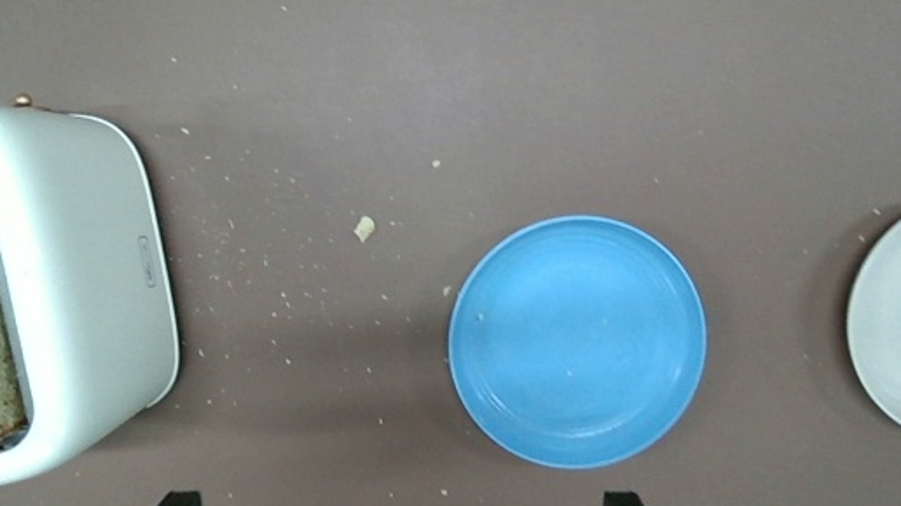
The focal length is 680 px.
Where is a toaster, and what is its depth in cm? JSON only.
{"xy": [51, 185], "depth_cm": 39.1}
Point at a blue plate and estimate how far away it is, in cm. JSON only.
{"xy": [578, 320], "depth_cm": 53.7}
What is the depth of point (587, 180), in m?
0.530
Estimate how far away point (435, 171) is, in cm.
52.9
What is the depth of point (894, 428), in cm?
55.3
